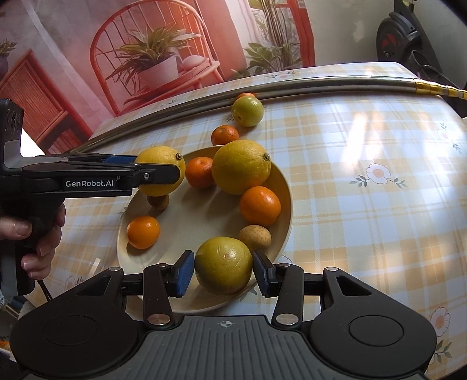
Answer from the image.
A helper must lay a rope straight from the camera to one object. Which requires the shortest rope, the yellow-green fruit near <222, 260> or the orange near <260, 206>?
the yellow-green fruit
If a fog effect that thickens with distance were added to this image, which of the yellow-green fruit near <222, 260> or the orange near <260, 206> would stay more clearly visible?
the yellow-green fruit
